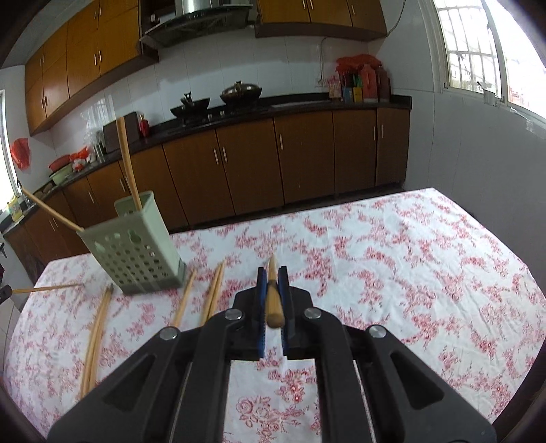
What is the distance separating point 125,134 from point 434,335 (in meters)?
0.389

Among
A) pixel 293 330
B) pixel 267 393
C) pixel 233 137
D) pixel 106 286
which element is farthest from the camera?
pixel 233 137

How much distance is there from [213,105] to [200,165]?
0.694 metres

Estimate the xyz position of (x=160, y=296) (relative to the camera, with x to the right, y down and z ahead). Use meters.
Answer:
(-0.172, 0.116, 0.278)

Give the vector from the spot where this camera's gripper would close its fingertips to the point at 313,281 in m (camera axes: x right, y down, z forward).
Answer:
(0.055, 0.046, 0.149)

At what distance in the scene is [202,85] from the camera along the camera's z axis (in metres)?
1.455

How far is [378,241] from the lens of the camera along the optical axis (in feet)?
1.064

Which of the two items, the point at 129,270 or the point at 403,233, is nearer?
the point at 129,270

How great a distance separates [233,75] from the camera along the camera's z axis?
1459 mm

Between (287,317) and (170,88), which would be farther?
(170,88)

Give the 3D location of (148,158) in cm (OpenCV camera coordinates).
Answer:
(-84.1, -43.5, 119.8)

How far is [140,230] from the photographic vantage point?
0.226 metres

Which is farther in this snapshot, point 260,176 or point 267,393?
point 260,176

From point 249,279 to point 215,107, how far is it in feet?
5.637

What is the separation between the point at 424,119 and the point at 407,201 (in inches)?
53.73

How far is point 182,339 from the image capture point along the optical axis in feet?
0.218

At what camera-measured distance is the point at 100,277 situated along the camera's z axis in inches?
12.58

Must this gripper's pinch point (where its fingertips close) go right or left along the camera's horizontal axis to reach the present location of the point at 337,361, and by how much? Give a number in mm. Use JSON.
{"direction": "right", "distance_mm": 20}

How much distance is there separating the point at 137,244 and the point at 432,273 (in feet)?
1.384

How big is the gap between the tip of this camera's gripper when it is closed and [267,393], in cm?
13.7

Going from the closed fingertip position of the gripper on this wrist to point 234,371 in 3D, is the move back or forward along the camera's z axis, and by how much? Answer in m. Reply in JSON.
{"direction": "forward", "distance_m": 0.052}

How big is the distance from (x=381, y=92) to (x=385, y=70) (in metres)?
0.312

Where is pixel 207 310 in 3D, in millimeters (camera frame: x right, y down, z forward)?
(-86, 117, 253)

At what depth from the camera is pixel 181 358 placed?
0.060 m

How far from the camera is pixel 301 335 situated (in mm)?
72

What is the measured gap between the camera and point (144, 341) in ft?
0.688

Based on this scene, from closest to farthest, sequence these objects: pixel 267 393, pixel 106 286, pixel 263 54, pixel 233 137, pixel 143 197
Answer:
pixel 267 393, pixel 143 197, pixel 106 286, pixel 233 137, pixel 263 54
